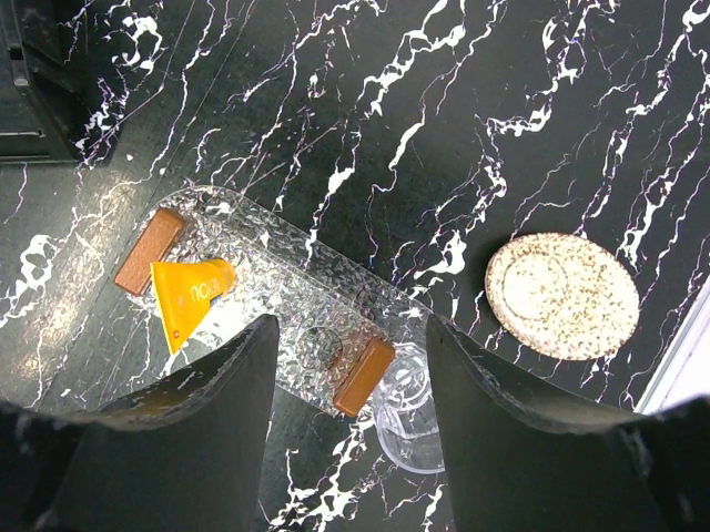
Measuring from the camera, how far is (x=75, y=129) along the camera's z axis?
1.109 ft

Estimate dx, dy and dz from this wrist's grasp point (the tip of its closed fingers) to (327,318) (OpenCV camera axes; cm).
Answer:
(-2.1, 1.5, 16.6)

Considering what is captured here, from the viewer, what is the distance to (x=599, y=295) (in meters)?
0.423

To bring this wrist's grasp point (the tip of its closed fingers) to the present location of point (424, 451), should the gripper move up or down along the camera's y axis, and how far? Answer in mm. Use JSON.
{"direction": "down", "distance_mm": 118}

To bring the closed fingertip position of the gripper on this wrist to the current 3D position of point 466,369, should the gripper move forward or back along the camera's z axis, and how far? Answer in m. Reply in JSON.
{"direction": "back", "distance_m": 0.054}

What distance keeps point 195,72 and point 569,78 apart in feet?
1.087

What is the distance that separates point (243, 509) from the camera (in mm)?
100

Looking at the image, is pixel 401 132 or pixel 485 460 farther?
pixel 401 132

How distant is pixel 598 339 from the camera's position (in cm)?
42.8

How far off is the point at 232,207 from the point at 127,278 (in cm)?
11.1

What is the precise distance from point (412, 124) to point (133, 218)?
0.812 ft

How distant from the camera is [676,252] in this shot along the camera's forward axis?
439 mm

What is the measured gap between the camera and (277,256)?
1.197 feet

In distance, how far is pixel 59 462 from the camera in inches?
1.73

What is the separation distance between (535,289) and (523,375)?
34.6 cm

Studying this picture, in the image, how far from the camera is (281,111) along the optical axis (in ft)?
1.186

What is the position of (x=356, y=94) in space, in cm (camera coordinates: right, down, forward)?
(-0.2, -15.0, 37.0)

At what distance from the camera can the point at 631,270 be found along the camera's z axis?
1.420 ft

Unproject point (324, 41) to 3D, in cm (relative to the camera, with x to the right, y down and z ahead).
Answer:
(-2.9, -19.1, 36.0)

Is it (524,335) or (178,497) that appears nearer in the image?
(178,497)

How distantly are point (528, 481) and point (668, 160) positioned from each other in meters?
0.480

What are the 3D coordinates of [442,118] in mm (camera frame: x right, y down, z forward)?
(73, -135, 384)

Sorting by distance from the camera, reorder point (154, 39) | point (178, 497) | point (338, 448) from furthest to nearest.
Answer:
point (338, 448) → point (154, 39) → point (178, 497)

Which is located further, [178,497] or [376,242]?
[376,242]

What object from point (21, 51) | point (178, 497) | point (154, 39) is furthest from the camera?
point (154, 39)

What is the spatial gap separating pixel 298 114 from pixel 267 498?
346 mm

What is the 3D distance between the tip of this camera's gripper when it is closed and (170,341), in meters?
0.106
